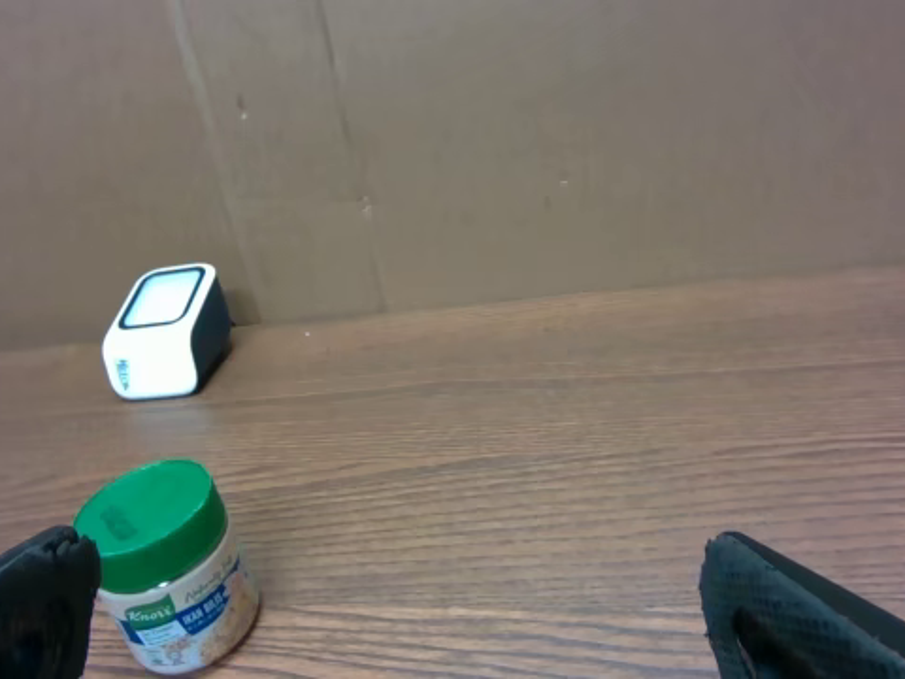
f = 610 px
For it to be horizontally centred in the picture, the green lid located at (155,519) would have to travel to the right.
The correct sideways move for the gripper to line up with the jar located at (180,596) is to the left.
